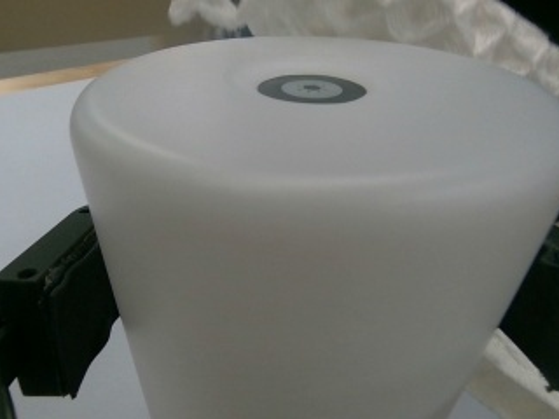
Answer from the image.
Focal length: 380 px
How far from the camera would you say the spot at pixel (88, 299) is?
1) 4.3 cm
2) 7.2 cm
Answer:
2) 7.2 cm
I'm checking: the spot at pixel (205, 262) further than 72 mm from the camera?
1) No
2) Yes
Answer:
1) No
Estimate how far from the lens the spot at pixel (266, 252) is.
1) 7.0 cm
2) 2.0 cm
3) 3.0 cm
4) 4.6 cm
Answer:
4) 4.6 cm
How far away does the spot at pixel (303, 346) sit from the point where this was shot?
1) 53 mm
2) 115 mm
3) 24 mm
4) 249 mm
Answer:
1) 53 mm
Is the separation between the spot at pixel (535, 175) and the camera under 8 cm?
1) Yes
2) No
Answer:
1) Yes
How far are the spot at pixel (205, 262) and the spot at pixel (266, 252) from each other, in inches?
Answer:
0.3 in.
